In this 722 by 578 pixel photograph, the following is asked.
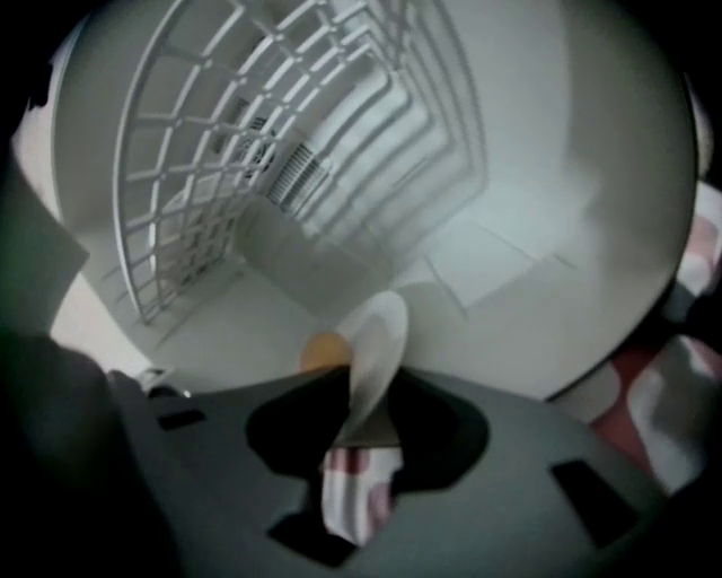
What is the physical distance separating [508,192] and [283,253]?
0.962 feet

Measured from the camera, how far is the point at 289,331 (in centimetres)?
25.8

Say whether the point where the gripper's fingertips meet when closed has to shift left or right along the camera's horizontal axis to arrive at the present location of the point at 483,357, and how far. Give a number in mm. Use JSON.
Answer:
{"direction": "right", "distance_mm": 73}

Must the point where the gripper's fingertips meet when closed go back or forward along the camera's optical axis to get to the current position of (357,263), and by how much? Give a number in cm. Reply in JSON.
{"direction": "forward", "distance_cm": 13.7}

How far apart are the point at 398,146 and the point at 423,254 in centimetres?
12.7

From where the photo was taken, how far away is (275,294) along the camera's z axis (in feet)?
0.904

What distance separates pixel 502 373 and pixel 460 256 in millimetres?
103

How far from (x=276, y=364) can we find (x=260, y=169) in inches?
9.72

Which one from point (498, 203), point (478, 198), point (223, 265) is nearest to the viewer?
point (498, 203)

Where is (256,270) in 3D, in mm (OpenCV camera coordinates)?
(-186, -24, 263)

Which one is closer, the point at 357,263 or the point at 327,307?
the point at 357,263

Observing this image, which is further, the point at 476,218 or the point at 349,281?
the point at 349,281

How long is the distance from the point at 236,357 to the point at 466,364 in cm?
24.4

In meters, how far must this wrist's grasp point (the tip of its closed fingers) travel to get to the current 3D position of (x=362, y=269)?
0.159

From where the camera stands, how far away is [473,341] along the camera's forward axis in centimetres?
9.0

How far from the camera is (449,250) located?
0.157m

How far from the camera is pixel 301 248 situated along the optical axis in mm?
237

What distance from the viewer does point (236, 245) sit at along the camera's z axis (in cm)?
23.9

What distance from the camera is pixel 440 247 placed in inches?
6.73

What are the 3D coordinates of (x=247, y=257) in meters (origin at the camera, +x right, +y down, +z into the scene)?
(-0.198, -0.045, 0.252)

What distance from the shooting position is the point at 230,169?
10.8 centimetres

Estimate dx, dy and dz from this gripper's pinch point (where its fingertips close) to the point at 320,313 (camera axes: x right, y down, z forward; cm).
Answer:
(-7.3, -0.1, 19.3)

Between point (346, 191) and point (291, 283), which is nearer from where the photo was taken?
point (346, 191)

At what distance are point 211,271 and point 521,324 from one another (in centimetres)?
34.4

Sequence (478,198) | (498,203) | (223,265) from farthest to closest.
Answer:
(223,265)
(478,198)
(498,203)

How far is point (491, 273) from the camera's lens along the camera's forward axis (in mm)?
106

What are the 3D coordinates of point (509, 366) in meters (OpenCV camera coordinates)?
(0.073, 0.042, 0.066)
